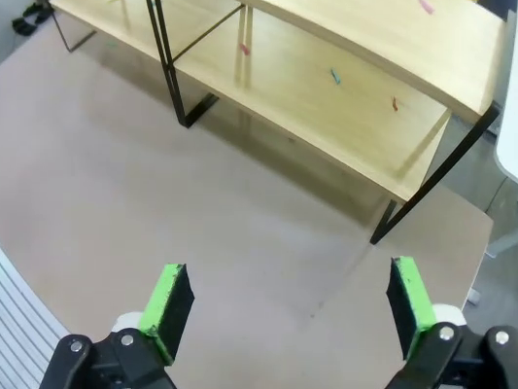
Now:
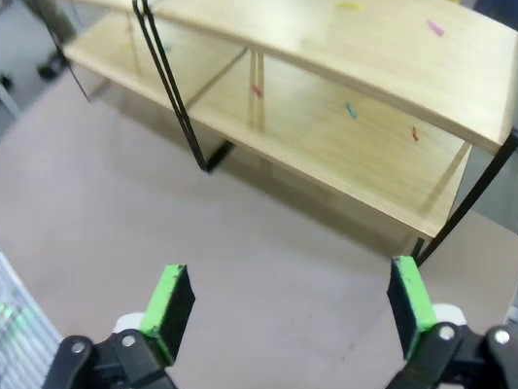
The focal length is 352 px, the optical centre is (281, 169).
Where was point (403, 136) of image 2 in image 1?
[383, 105]
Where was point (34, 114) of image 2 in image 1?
[14, 64]
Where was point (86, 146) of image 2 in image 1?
[66, 97]
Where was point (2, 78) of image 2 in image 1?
out of view
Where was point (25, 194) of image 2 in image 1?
[1, 144]
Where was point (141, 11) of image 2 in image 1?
out of view
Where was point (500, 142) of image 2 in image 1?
[480, 112]
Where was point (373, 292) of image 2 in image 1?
[343, 253]
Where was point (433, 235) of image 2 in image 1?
[407, 199]
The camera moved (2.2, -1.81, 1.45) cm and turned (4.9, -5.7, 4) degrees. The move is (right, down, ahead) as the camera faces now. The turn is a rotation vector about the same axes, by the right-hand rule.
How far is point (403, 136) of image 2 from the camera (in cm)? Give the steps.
Same point in image 1: (383, 105)
Lens distortion: too large to triangulate
Depth: about 46.1 cm
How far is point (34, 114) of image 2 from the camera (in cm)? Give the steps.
Same point in image 1: (14, 64)
Lens distortion: too large to triangulate
Depth: about 78.1 cm
